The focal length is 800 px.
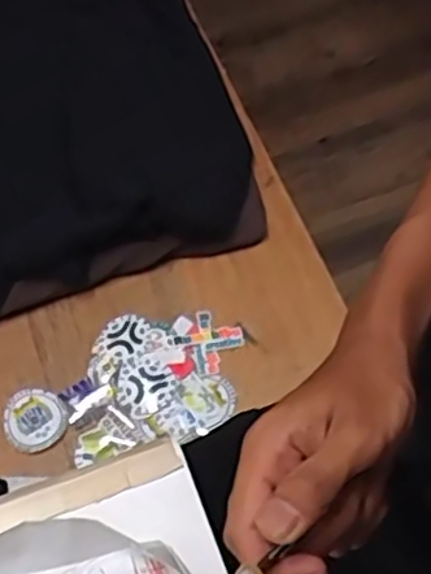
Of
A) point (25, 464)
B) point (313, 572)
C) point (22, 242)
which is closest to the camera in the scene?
point (313, 572)

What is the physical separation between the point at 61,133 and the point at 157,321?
0.282 meters

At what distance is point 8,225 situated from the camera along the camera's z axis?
0.866 metres

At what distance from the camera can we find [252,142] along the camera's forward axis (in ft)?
2.991

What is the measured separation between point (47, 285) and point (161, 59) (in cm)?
33.7

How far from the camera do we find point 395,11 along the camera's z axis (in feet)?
6.492

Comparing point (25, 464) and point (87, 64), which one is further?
point (87, 64)

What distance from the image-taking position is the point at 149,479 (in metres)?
0.566

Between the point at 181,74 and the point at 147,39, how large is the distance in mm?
71

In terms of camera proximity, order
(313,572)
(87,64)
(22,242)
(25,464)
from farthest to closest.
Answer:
(87,64) > (22,242) > (25,464) > (313,572)

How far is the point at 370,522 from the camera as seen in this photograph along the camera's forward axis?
0.372 meters

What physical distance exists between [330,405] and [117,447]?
43.3cm

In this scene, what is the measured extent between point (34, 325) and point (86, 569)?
0.333m

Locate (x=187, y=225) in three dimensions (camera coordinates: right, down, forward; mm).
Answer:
(-28, -61, 833)

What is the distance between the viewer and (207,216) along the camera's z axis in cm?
83.8

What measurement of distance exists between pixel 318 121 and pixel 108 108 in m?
1.014

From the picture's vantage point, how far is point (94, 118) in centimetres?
96.3

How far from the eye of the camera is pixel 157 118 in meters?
0.955

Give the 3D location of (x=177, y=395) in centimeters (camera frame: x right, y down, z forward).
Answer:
(-3.7, 10.5, 76.4)

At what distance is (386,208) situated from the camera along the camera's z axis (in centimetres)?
178.2

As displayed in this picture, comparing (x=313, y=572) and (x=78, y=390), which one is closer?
(x=313, y=572)

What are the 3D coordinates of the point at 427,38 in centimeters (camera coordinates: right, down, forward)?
(50.4, -58.3, 196.1)
